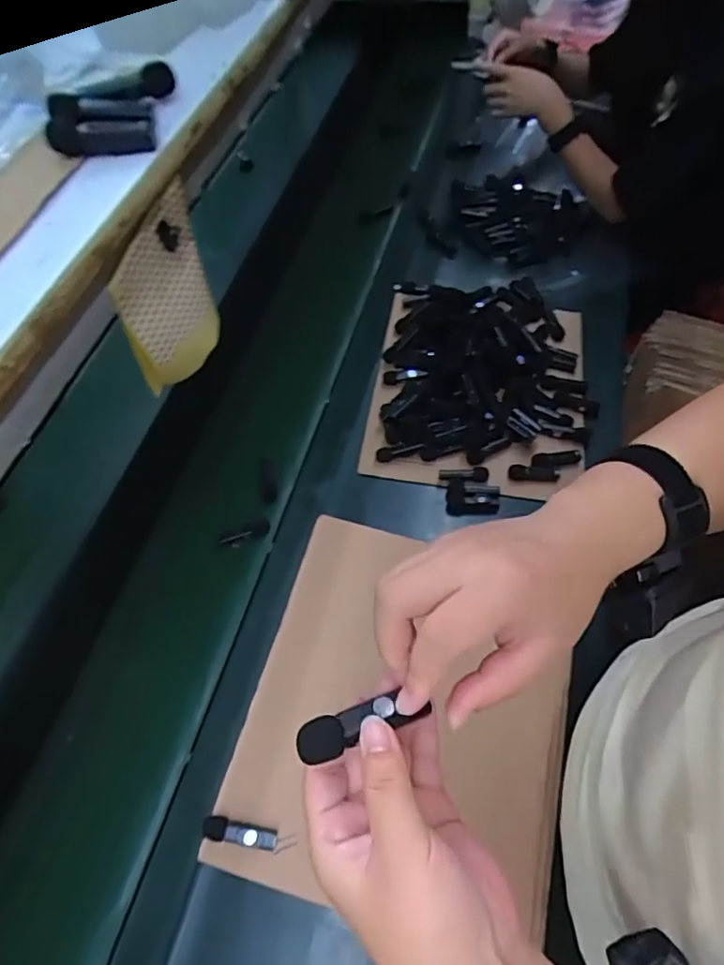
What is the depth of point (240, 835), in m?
0.490
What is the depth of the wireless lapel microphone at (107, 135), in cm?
33.9
